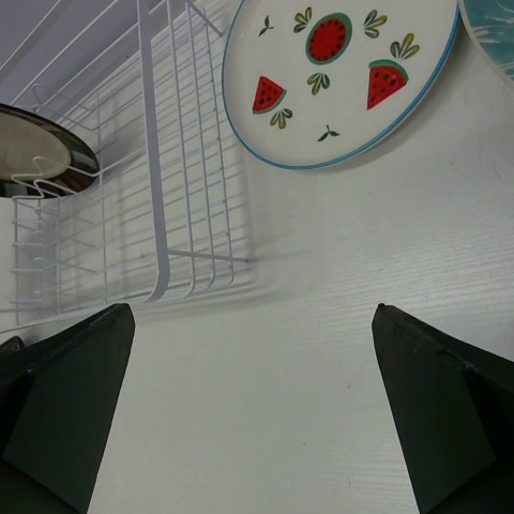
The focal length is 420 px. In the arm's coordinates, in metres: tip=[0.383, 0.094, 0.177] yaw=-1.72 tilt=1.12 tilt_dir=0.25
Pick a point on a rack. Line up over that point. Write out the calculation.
Rack: at (151, 160)
Spot straight below the gripper: (415, 309)
Error right in the image ~ -0.143 m
Error up in the image ~ 0.106 m
Image right, in the arm's axes = (cos(yaw), sin(yaw)) = (cos(-1.72), sin(-1.72)) = (-0.149, -0.989)
Image up, in the arm's axes = (-sin(yaw), cos(yaw)) = (0.989, -0.149)
Move = error right * image right + error up * image up = -0.143 * (-0.149, -0.989) + 0.106 * (0.989, -0.149) = (0.126, 0.126) m
New position = tip + move = (0.383, 0.094) + (0.126, 0.126) = (0.509, 0.220) m
Length of the move = sqrt(0.126**2 + 0.126**2) = 0.178 m
Already lined up (within 0.02 m)? 0.178 >= 0.02, so no
